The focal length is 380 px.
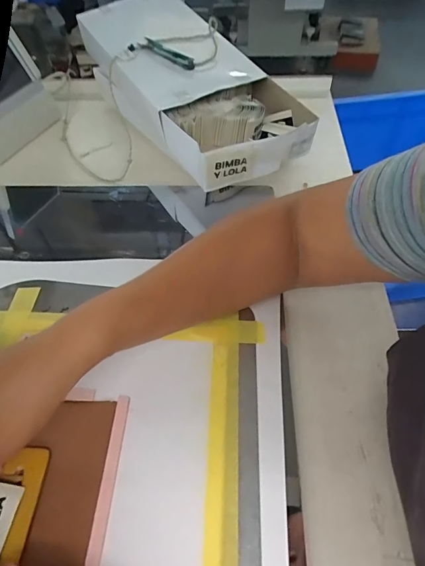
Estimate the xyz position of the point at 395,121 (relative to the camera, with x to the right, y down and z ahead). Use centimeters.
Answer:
(38.3, -33.8, 78.5)

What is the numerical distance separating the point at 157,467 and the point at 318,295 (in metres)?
0.227

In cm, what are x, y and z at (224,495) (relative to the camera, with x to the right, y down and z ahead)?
(0.9, 15.8, 27.8)

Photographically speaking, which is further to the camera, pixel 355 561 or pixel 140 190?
pixel 140 190

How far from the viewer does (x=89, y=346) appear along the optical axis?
10.28 inches

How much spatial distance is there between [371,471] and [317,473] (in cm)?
4.4

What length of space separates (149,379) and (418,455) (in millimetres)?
212

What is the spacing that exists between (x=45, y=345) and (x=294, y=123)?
0.397 metres

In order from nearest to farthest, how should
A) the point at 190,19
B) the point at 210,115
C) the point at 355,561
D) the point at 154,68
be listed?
1. the point at 355,561
2. the point at 210,115
3. the point at 154,68
4. the point at 190,19

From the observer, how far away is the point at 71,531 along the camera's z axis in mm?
269

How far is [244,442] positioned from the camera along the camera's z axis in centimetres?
30.5

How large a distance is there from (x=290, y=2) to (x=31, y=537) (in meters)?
2.745

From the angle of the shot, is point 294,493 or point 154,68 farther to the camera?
point 154,68

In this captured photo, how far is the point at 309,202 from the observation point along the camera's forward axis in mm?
318

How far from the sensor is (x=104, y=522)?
270 mm

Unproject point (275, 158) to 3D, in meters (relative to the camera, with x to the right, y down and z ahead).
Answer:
(0.074, -0.146, 0.439)

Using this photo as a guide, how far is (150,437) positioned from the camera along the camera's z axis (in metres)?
0.307

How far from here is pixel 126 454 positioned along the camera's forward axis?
0.298 meters

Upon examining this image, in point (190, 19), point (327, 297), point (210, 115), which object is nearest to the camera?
point (327, 297)

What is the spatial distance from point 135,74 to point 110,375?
0.387 metres

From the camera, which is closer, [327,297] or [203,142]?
[327,297]

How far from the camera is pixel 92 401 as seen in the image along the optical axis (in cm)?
32.7

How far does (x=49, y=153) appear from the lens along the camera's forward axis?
56.3 centimetres
